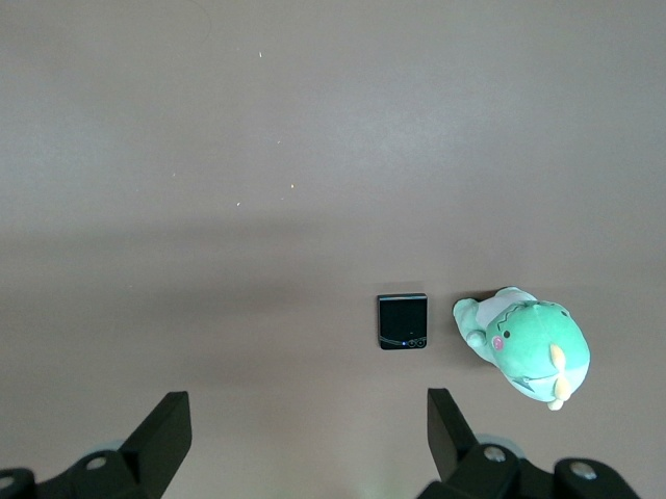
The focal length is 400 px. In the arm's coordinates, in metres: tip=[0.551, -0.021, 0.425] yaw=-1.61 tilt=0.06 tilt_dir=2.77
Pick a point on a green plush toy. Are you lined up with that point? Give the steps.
Green plush toy: at (531, 337)
Going straight down, the gripper lands at: (331, 240)
Offset right in the picture ~ 0.217 m
Offset up in the picture ~ -0.081 m
Picture right, in the arm's axes = (cos(yaw), sin(yaw)) = (cos(-1.61), sin(-1.61)) = (-0.039, -0.999)
Picture up, in the arm's axes = (-sin(yaw), cos(yaw)) = (0.999, -0.039)
Move = offset right * picture right + offset up * picture up = 0.217 * (-0.039, -0.999) + (-0.081) * (0.999, -0.039) = (-0.089, -0.214) m
Goal = tip + move = (0.551, -0.021) + (-0.089, -0.214) = (0.462, -0.235) m
Distance to move = sqrt((-0.089)**2 + (-0.214)**2) = 0.232 m
Lined up (within 0.02 m)? 0.232 >= 0.02, so no
